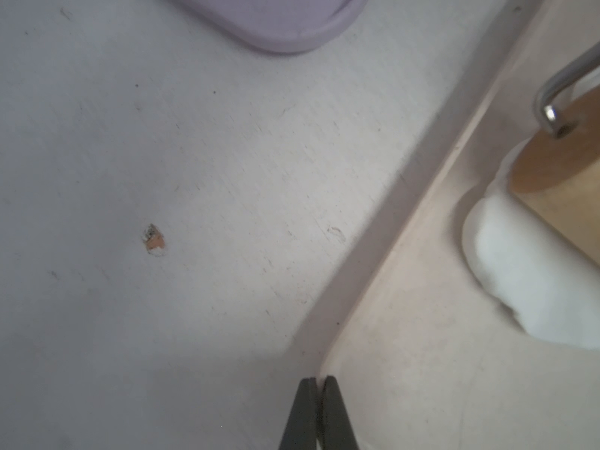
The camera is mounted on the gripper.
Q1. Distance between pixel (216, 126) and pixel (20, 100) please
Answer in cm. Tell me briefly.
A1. Somewhere around 8.1 cm.

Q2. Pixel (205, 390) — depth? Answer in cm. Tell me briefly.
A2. About 10.0 cm.

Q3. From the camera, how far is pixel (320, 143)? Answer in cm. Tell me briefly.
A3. 10.1 cm from the camera.

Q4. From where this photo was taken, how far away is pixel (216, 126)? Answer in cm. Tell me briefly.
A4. Roughly 10.1 cm from the viewpoint.

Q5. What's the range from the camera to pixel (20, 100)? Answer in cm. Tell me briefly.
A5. Its depth is about 10.0 cm.

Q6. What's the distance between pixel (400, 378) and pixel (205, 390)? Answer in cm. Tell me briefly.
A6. Looks like 7.9 cm.

